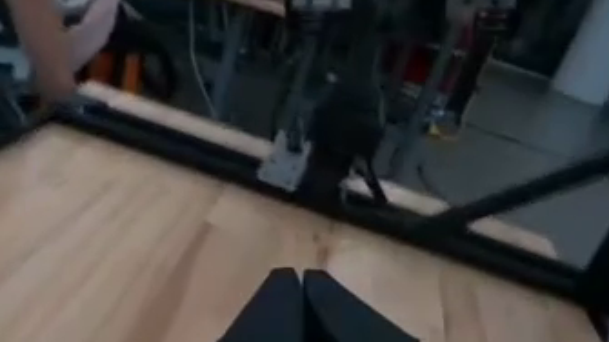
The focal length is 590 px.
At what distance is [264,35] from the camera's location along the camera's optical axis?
3655 mm

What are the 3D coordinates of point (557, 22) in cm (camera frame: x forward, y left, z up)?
(489.2, -199.6, 117.1)

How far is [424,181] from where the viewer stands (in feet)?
10.642

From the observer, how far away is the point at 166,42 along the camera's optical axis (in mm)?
3170

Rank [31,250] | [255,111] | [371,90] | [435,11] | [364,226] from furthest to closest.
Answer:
1. [255,111]
2. [364,226]
3. [371,90]
4. [31,250]
5. [435,11]

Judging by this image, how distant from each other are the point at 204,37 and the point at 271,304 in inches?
136.41

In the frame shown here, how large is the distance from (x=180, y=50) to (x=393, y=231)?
2813mm

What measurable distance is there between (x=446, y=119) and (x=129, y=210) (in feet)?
11.121

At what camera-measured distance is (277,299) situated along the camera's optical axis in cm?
9.1

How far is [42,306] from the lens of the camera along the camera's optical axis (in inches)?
17.93

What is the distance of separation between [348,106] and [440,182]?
2.689 metres

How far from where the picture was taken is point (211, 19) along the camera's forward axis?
337.6 centimetres

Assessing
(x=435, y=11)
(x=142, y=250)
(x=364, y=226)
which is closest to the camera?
(x=435, y=11)

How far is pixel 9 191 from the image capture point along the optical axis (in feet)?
1.914

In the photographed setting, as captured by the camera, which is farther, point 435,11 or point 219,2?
point 219,2

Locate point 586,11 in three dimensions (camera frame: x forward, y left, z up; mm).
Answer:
(4840, -2196, 1240)

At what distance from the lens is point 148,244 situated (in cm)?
57.7

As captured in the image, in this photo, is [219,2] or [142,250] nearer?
[142,250]

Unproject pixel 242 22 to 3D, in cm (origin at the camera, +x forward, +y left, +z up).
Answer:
(320.6, 34.0, 79.7)

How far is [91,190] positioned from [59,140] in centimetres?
12.1

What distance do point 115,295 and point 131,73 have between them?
268.1cm

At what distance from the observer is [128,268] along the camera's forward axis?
535mm

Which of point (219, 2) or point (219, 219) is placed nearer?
point (219, 219)
